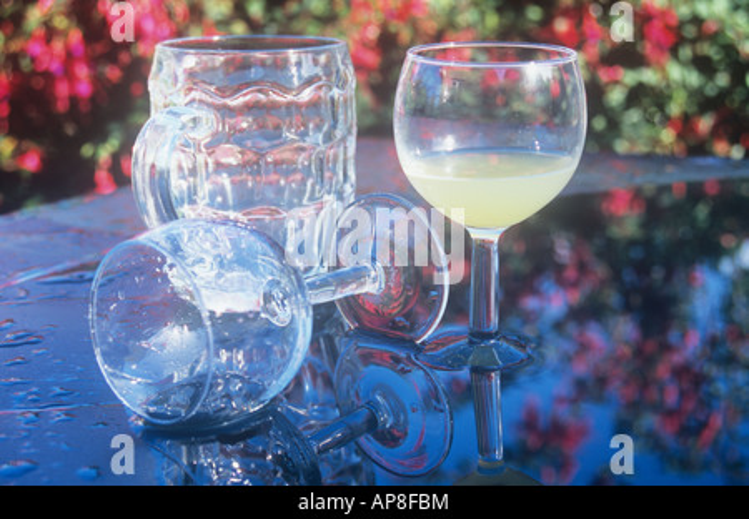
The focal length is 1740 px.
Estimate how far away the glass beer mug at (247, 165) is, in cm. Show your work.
Edges: (304, 36), (304, 272)
True size ≈ 10.8 cm
Size in the image = 272 - 36 = 236 px
Distance = focal length × true size / size in the image = 1740 × 10.8 / 236 = 79.6 cm
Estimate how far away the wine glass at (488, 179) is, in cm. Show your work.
Edges: (488, 43), (488, 475)
True size ≈ 18.8 cm
Size in the image = 475 - 43 = 432 px
Distance = focal length × true size / size in the image = 1740 × 18.8 / 432 = 75.7 cm
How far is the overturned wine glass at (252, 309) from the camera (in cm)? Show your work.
Edges: (89, 312), (392, 284)
True size ≈ 11.8 cm
Size in the image = √((392 - 89)² + (312 - 284)²) = 304 px
Distance = focal length × true size / size in the image = 1740 × 11.8 / 304 = 67.5 cm
